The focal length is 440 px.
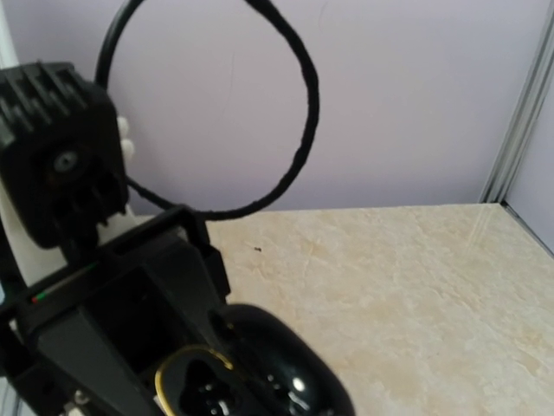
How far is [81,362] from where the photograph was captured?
127 millimetres

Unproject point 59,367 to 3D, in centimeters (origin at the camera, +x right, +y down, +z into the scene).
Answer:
(-6.7, 5.0, 12.7)

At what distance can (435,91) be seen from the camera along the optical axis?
2.233 ft

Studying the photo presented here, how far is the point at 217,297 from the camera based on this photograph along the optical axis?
0.151 m

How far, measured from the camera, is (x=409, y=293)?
55.7cm

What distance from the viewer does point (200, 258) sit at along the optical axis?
16.1 cm

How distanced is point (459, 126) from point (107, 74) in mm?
715

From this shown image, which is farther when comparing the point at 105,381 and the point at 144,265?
the point at 144,265

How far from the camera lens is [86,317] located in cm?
13.8

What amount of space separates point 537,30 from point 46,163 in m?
0.802

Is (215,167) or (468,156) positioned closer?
(215,167)

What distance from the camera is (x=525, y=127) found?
735mm

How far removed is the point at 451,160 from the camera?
0.773 m

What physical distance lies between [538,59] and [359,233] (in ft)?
1.454

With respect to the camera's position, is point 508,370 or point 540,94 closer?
point 508,370

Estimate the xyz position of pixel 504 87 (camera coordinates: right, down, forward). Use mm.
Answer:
(406, -211, 707)

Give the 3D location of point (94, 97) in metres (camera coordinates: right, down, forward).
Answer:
(-0.046, -0.029, 0.108)

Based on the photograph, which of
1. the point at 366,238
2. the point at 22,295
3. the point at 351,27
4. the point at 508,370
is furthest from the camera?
the point at 366,238

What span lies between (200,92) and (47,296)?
1.602ft

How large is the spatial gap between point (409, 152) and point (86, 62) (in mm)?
529

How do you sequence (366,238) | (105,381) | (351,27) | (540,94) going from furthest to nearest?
(540,94) → (366,238) → (351,27) → (105,381)

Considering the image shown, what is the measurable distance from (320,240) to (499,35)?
17.45 inches

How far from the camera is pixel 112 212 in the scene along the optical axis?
0.445ft
